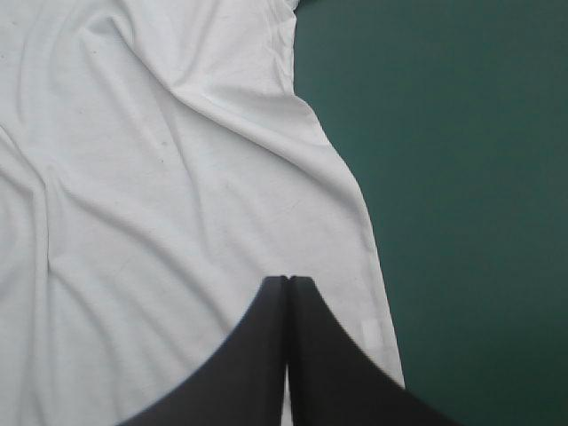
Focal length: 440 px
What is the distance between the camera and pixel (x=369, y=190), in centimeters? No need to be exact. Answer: 34
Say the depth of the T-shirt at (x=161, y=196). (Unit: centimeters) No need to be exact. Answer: 34
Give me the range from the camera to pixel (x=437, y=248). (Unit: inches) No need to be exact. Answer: 13
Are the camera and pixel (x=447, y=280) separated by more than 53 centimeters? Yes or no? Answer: No
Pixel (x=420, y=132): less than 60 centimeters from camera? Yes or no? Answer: Yes
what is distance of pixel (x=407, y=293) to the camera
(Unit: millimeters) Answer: 327
